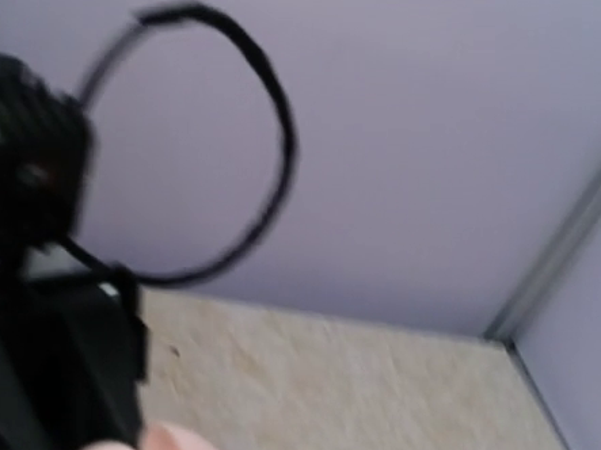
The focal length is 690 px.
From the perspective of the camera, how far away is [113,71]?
0.628 metres

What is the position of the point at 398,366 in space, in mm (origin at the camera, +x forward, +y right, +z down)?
(798, 115, 165)

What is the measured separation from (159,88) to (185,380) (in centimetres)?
28.0

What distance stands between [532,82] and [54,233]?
66.5 cm

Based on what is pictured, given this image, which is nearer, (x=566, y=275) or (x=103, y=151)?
(x=103, y=151)

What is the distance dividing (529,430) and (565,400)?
3.60 inches

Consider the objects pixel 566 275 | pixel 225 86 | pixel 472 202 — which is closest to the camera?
pixel 225 86

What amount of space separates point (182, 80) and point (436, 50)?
0.854 ft

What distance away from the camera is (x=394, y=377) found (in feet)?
2.556

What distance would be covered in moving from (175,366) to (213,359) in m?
0.045

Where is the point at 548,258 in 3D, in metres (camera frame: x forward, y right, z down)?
(0.911, 0.336, 0.044)

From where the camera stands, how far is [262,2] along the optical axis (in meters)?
0.624

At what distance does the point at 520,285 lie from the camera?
3.115 feet

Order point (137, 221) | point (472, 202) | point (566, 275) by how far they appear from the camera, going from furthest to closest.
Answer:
point (566, 275) > point (472, 202) > point (137, 221)

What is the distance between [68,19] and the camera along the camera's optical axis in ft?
1.926

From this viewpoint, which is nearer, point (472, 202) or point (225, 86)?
point (225, 86)

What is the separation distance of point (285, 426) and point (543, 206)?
453 millimetres

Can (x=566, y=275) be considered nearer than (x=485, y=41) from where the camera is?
No

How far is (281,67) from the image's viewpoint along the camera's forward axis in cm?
66.8

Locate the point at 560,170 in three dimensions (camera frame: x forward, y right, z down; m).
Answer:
(0.842, 0.327, -0.070)

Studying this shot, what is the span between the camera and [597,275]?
2.803ft

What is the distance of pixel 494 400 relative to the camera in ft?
2.703

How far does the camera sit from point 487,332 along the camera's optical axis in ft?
3.239
